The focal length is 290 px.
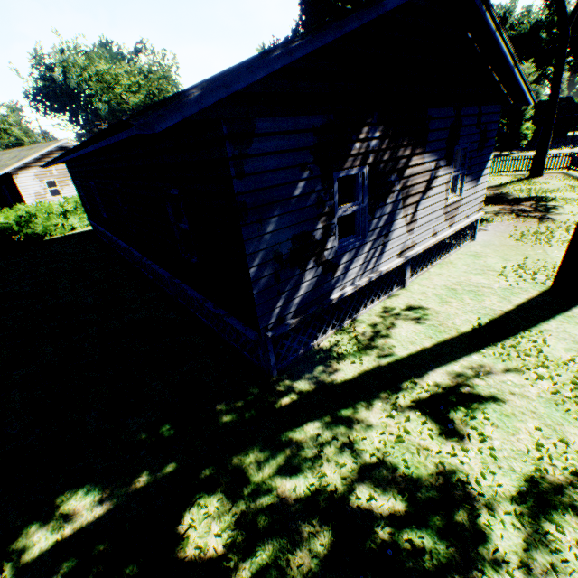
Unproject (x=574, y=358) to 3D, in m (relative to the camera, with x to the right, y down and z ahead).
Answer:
(5.28, 1.29, 5.34)

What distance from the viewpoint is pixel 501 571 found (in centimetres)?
296

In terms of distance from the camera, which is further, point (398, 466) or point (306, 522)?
point (398, 466)

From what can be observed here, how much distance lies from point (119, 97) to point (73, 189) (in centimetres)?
5405

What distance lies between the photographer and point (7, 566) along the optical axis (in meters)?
3.46

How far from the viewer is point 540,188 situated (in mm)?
17734

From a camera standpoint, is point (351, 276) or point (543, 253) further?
point (543, 253)

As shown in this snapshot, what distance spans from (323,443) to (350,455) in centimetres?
43

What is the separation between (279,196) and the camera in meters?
4.65

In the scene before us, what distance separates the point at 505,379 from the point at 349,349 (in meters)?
2.78

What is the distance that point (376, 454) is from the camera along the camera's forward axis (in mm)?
4176

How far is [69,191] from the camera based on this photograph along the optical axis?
28.0 m

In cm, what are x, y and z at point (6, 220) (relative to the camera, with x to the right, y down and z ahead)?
(-1767, -427, 1809)

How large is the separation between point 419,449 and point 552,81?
2628cm

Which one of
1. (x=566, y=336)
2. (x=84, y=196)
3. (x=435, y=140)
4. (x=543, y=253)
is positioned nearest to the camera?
(x=566, y=336)

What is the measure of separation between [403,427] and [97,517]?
14.5 feet

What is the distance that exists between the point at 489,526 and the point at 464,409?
1.70 m

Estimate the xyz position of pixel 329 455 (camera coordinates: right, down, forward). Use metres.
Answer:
(0.59, 2.44, 4.24)

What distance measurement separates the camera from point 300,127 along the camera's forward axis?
4.54 m

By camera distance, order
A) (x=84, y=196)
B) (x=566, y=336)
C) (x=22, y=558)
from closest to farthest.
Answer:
(x=22, y=558) → (x=566, y=336) → (x=84, y=196)

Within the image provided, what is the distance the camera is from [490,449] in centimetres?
406

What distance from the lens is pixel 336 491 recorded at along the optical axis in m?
3.77

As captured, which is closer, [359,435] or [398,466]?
[398,466]
